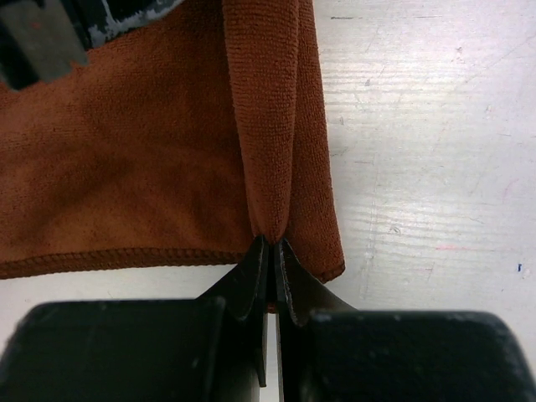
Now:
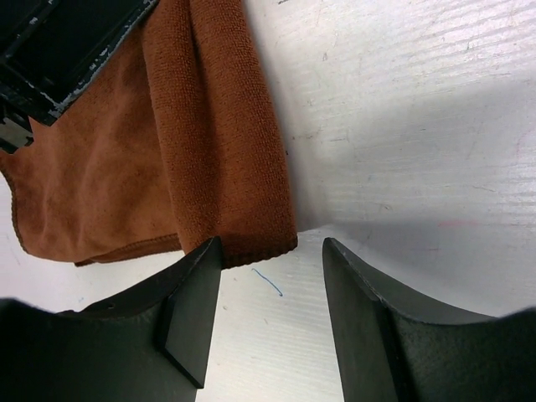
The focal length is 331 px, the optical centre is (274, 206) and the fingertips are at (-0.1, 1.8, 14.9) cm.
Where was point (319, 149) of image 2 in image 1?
[342, 168]
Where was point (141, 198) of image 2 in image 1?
[84, 198]
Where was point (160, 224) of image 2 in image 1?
[106, 233]
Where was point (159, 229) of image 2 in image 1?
[102, 240]
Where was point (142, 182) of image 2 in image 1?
[97, 178]
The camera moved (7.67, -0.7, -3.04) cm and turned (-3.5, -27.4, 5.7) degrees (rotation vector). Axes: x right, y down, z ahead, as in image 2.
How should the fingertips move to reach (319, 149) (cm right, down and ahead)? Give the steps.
Same point in image 1: (342, 168)
Lens distortion: small
Corrected for the turn = (342, 168) rotated by (3.5, 27.4, -5.7) degrees = (537, 117)
Parallax in x = 537 - 319 = 218 px
Pixels from centre = 537 - 274 = 263 px
Depth = (focal length * move right - pixels from centre * move ahead) / parallax = (331 * 7.67 - 263 * (-3.04)) / 218 = (2538.77 - (-799.52)) / 218 = 3338.29 / 218 = 15.3 cm
Right of the camera = (x - centre x) * depth / focal length = (319 - 274) * 15.3 / 331 = 2.1 cm
Down from the camera = (y - centre y) * depth / focal length = (149 - 206) * 15.3 / 331 = -2.6 cm
From the fingertips = (right, down, depth) - fingertips = (2.1, -2.6, 15.3) - (-0.1, 1.8, 14.9) = (2.2, -4.4, 0.4) cm
Between the fingers? no
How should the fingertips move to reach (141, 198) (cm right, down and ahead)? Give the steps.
Same point in image 1: (84, 198)
Lens distortion: small
Corrected for the turn = (84, 198) rotated by (3.5, 27.4, -5.7) degrees = (259, 189)
Parallax in x = 259 - 141 = 118 px
Pixels from centre = 259 - 274 = -15 px
Depth = (focal length * move right - pixels from centre * move ahead) / parallax = (331 * 7.67 - (-15) * (-3.04)) / 118 = (2538.77 - 45.6) / 118 = 2493.17 / 118 = 21.1 cm
Right of the camera = (x - centre x) * depth / focal length = (141 - 274) * 21.1 / 331 = -8.5 cm
Down from the camera = (y - centre y) * depth / focal length = (198 - 206) * 21.1 / 331 = -0.5 cm
From the fingertips = (right, down, depth) - fingertips = (-8.5, -0.5, 21.1) - (-0.1, 1.8, 14.9) = (-8.4, -2.3, 6.2) cm
Between the fingers? no
